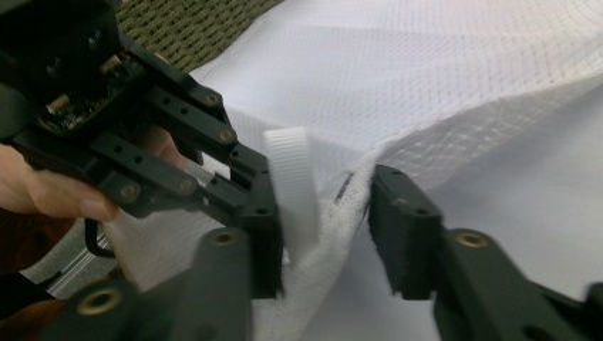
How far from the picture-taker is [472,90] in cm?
20.7

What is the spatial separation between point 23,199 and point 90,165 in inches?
3.05

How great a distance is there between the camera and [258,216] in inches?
2.95

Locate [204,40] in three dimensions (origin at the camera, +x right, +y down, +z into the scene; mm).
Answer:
(-120, -162, 381)

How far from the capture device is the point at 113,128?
141 mm

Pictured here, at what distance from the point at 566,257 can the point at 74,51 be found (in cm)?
22.9

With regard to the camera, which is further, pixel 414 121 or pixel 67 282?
pixel 67 282

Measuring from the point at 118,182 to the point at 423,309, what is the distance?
14.9 cm

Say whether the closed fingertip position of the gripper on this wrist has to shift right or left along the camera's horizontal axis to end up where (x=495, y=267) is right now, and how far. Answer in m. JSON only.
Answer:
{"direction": "right", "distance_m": 0.029}

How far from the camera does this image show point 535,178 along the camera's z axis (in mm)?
165

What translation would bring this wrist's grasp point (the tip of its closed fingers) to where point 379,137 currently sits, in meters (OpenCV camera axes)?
(0.045, -0.031, 0.100)

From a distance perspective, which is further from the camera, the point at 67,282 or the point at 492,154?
the point at 67,282

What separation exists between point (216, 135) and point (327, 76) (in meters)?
0.175

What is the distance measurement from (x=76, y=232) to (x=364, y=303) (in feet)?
5.431

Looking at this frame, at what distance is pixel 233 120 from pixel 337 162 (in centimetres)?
12.6

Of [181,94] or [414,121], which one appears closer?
[181,94]

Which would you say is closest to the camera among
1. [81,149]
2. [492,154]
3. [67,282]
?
[81,149]

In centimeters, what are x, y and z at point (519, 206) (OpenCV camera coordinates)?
(11.5, 1.9, 16.0)

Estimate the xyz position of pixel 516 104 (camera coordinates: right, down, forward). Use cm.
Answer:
(11.7, -3.6, 16.5)

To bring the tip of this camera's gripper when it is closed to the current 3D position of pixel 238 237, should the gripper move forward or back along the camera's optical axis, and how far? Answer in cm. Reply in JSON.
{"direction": "back", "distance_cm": 4.3}

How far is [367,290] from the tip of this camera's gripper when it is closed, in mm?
80

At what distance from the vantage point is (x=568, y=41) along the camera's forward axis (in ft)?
0.661

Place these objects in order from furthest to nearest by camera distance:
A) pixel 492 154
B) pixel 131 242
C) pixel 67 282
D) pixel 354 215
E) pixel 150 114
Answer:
pixel 67 282
pixel 131 242
pixel 492 154
pixel 150 114
pixel 354 215

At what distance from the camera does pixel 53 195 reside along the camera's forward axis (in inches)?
5.16

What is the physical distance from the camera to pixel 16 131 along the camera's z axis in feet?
0.402

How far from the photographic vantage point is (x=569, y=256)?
5.52 inches

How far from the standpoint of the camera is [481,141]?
16.7cm
